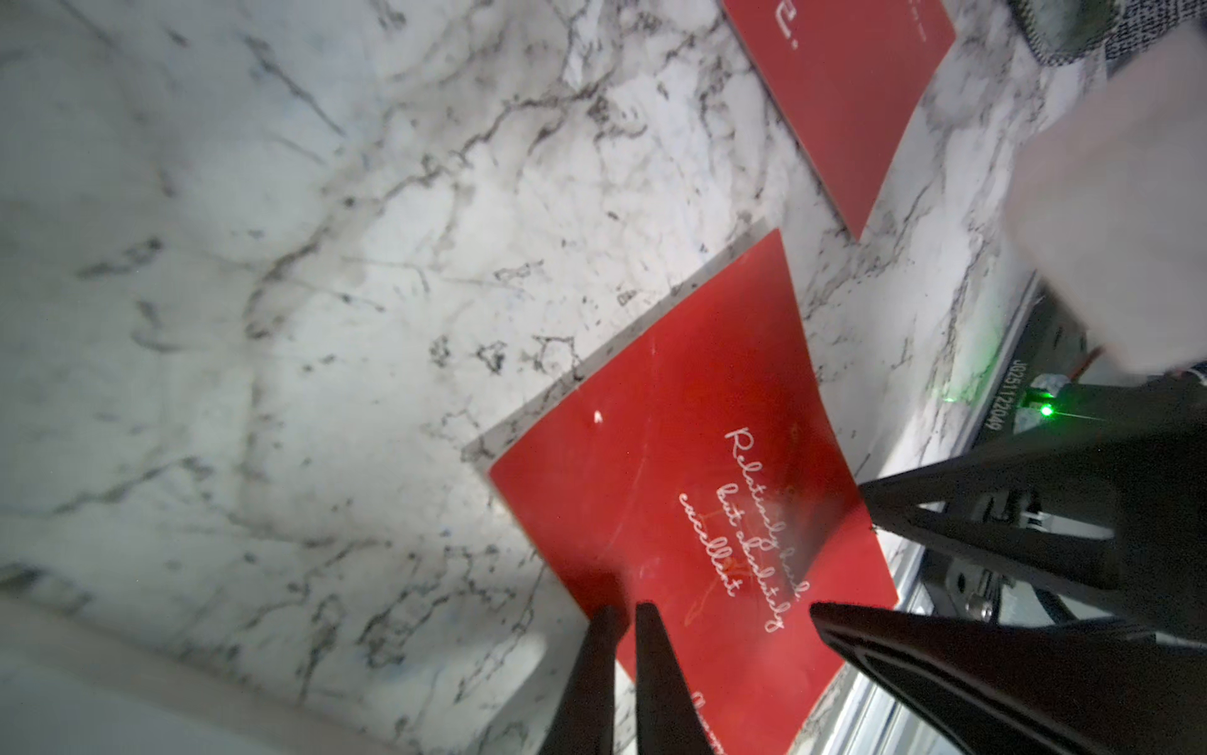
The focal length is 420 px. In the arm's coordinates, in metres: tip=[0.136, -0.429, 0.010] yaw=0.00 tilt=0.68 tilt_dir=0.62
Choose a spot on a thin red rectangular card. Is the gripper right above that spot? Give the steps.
Thin red rectangular card: pixel (676, 489)
Where the gripper would land: (617, 623)
Gap right in the image ≈ 0.013 m
Gap up in the image ≈ 0.028 m
Image right, in the arm's axes = (cos(yaw), sin(yaw)) = (cos(0.00), sin(0.00)) = (1.000, 0.000)
Image up, in the arm's axes = (-sin(yaw), cos(yaw)) = (0.000, 1.000)
Move = gap right * image right + gap up * image up = 0.013 * (1.000, 0.000) + 0.028 * (0.000, 1.000) = (0.013, 0.028) m
Target = tip + move = (0.136, -0.429) + (0.013, 0.028) = (0.149, -0.401) m
Length of the move = sqrt(0.013^2 + 0.028^2) = 0.031 m
Lined up (within 0.02 m)? 0.031 >= 0.02, so no
